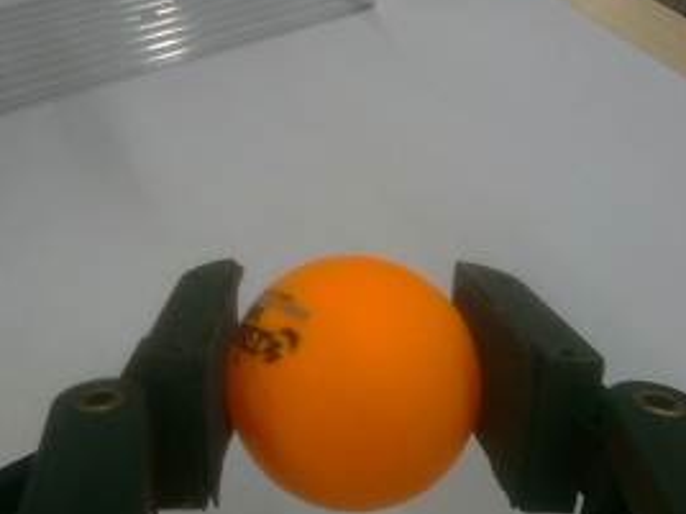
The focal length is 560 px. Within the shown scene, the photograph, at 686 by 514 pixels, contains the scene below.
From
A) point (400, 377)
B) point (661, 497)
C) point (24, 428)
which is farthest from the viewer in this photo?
point (24, 428)

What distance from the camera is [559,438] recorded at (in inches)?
2.90

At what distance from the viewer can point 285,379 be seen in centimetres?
7.6

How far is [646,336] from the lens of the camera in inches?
8.44

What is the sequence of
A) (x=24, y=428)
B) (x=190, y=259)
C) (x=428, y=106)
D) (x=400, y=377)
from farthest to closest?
(x=428, y=106) > (x=190, y=259) > (x=24, y=428) > (x=400, y=377)

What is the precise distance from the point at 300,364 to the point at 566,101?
26.9 cm

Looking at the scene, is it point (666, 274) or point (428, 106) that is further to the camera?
point (428, 106)

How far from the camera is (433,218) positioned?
239 mm

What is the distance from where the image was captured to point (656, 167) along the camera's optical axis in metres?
0.272

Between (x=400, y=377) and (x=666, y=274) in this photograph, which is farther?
(x=666, y=274)

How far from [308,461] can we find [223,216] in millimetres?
164

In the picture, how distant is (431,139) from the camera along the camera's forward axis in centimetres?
26.8

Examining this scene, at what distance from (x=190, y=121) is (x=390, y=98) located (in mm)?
100

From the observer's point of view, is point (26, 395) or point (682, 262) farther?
point (682, 262)

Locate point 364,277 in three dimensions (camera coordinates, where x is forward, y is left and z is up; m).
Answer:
(0.084, -0.003, -0.003)

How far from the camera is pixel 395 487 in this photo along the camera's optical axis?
0.077m

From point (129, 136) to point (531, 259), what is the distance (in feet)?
0.602

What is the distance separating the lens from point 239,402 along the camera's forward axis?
7.9 centimetres

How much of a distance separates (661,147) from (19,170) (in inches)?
11.74

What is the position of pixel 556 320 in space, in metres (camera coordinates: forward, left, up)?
(0.081, -0.030, -0.009)

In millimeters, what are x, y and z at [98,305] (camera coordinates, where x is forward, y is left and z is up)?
(196, 89, -18)

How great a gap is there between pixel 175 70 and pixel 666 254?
242mm

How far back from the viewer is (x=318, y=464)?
0.247 ft
